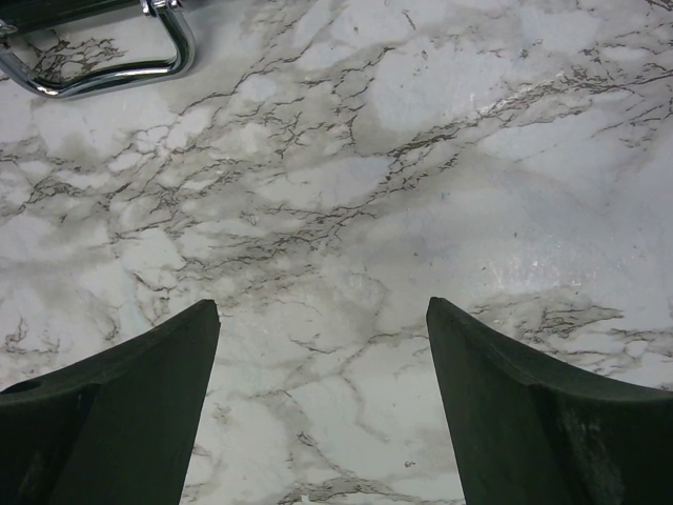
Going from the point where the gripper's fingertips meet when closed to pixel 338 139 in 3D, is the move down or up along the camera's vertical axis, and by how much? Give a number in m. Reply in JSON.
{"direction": "up", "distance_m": 0.081}

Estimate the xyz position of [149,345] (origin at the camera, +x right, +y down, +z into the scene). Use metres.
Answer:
(-0.046, 0.022, 0.100)

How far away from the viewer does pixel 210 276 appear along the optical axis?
0.847 ft

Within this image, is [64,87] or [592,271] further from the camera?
[64,87]

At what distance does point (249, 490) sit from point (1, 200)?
26.6 cm

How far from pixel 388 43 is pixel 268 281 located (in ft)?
0.480

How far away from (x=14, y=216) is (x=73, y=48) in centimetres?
12.1

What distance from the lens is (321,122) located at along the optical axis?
8.67 inches

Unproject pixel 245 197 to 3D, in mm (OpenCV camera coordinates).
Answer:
(-54, -33, 240)

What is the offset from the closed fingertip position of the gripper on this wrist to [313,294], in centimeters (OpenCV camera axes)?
(-0.9, 0.4, 9.8)

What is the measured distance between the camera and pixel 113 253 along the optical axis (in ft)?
0.880

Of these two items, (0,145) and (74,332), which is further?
(74,332)

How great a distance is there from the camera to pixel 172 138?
0.785 feet

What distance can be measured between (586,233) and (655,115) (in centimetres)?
6.1

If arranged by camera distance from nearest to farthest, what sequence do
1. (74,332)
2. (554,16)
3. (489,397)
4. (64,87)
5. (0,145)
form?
(489,397) < (554,16) < (64,87) < (0,145) < (74,332)

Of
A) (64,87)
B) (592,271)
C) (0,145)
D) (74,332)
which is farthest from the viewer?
(74,332)

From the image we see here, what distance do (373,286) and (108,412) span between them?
174 millimetres

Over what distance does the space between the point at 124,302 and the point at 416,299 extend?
0.636 ft

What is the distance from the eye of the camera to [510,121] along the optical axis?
202 millimetres

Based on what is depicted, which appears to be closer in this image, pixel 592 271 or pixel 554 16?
pixel 554 16

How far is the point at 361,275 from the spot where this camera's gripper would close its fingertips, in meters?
0.092

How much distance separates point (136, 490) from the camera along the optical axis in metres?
0.088

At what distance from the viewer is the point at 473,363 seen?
9.9cm

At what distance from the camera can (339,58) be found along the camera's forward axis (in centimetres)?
21.0

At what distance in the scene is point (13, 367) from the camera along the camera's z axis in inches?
12.37

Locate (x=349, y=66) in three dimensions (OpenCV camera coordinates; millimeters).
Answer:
(5, -96, 210)

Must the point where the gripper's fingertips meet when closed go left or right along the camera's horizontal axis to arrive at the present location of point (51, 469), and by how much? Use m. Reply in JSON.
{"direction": "left", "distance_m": 0.039}
